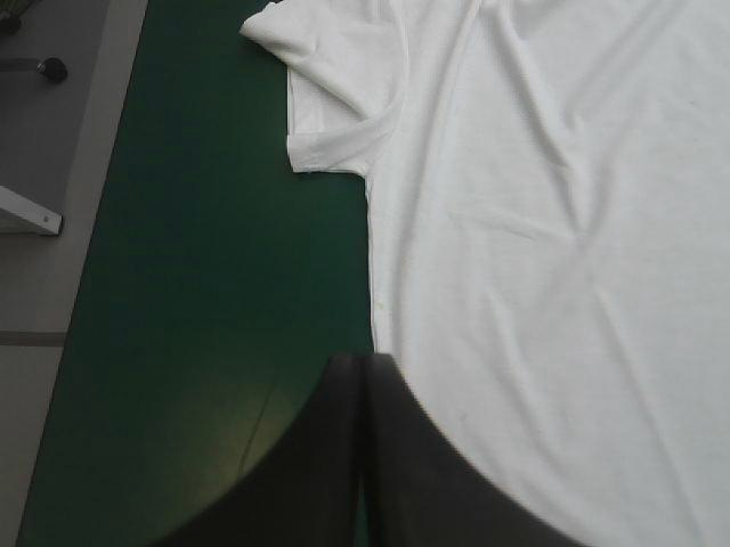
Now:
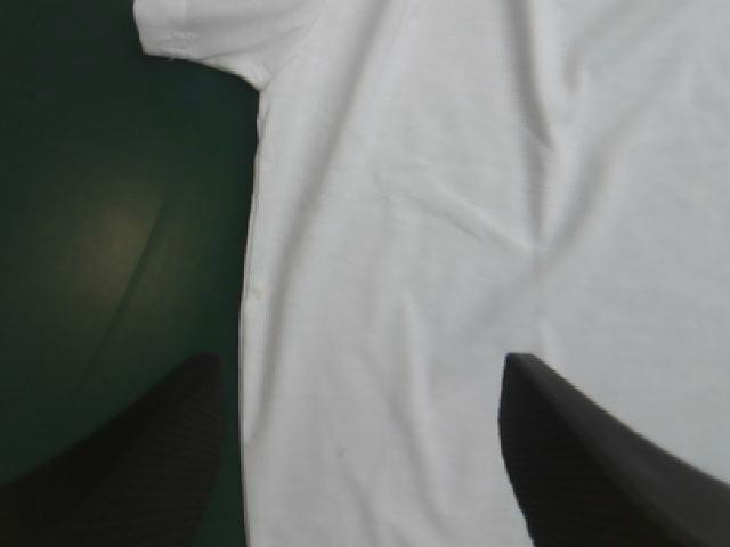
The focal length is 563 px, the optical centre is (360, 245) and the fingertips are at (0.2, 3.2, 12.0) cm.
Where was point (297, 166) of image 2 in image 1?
[395, 216]
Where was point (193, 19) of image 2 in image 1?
[321, 143]
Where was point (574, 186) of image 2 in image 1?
[592, 189]
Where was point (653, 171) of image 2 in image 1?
[648, 167]
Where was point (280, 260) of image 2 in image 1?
[393, 280]
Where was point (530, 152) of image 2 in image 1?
[554, 174]
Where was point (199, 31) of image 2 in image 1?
[325, 150]
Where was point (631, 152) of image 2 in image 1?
[628, 158]
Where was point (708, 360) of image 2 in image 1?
out of view
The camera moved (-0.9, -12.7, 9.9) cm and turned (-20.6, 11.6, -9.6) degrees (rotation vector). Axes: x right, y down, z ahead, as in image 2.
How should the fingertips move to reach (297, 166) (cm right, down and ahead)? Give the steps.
Same point in image 1: (395, 216)
Lens distortion: small
Corrected for the turn = (395, 216) rotated by (20.6, -11.6, 9.6) degrees = (301, -4)
Disparity in y = -4 − 166 = -170 px
Pixels from centre = -4 − 245 = -249 px
Depth = (focal length × move down − pixels from centre × move ahead) / disparity = (563 × (-12.7) − (-249) × 9.9) / (-170) = (-7150.1 − (-2465.1)) / (-170) = -4685 / (-170) = 27.6 cm
Right of the camera = (x − centre x) × depth / focal length = (297 − 360) × 27.6 / 563 = -3.1 cm
Down from the camera = (y − centre y) × depth / focal length = (166 − 245) × 27.6 / 563 = -3.9 cm
From the fingertips = (right, down, depth) − fingertips = (-3.1, -3.9, 27.6) − (0.2, 3.2, 12.0) = (-3.3, -7.1, 15.6) cm
Between the fingers? no
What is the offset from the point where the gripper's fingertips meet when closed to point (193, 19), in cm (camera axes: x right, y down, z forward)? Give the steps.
Same point in image 1: (321, 143)
Lens distortion: small
Corrected for the turn = (321, 143) rotated by (20.6, -11.6, 9.6) degrees = (228, -117)
Disparity in y = -117 − 19 = -136 px
Pixels from centre = -117 − 245 = -362 px
Depth = (focal length × move down − pixels from centre × move ahead) / disparity = (563 × (-12.7) − (-362) × 9.9) / (-136) = (-7150.1 − (-3583.8)) / (-136) = -3566.3 / (-136) = 26.2 cm
Right of the camera = (x − centre x) × depth / focal length = (193 − 360) × 26.2 / 563 = -7.8 cm
Down from the camera = (y − centre y) × depth / focal length = (19 − 245) × 26.2 / 563 = -10.5 cm
From the fingertips = (right, down, depth) − fingertips = (-7.8, -10.5, 26.2) − (0.2, 3.2, 12.0) = (-8.0, -13.7, 14.2) cm
Between the fingers? no
